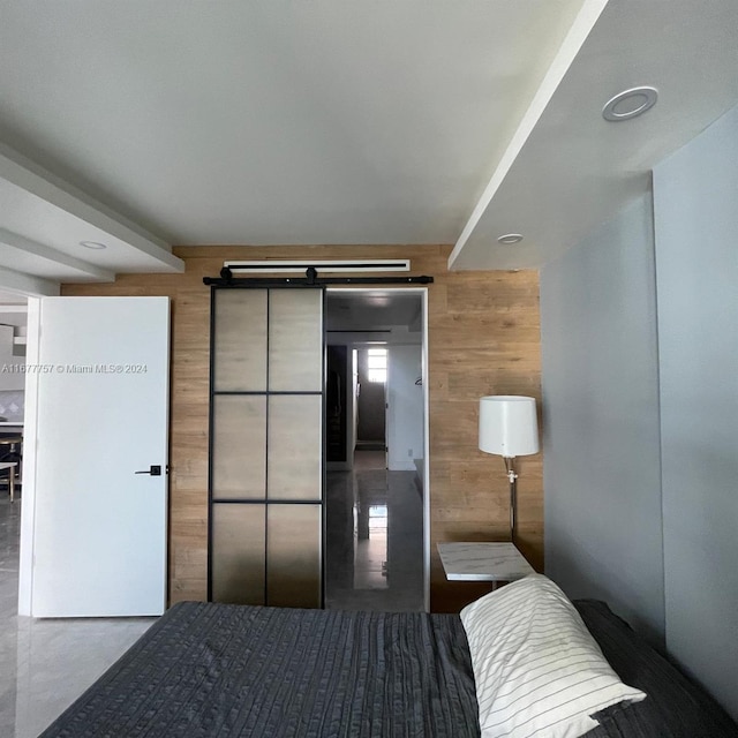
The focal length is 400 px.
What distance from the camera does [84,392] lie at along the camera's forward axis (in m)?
2.83

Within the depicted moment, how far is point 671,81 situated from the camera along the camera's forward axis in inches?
39.0

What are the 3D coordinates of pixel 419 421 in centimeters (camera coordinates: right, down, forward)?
(89, 93, 713)

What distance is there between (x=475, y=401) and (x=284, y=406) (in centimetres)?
135

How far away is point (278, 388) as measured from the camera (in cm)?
289

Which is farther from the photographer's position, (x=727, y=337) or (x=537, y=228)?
(x=537, y=228)

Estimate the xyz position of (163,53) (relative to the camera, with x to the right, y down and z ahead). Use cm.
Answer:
(-60, -91, 117)

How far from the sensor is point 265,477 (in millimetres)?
2865

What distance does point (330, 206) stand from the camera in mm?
2266

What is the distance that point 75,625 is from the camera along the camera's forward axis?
2.73m

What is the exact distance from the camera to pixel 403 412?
23.3 feet

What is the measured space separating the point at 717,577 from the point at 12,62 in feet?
8.39

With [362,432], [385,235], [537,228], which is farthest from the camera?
[362,432]

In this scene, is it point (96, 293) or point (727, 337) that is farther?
point (96, 293)

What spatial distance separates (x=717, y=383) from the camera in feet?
3.80

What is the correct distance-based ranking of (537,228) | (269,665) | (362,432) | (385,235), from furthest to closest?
(362,432)
(385,235)
(537,228)
(269,665)

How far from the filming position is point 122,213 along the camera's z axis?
2.35 meters

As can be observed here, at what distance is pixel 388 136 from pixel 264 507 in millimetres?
2418

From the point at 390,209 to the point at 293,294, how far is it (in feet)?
3.21

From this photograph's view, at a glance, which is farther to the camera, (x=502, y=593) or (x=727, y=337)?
(x=502, y=593)

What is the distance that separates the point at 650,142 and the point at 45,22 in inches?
69.3

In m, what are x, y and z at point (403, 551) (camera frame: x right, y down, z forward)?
(0.34, 1.80, 3.98)

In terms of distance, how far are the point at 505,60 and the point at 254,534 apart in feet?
9.57
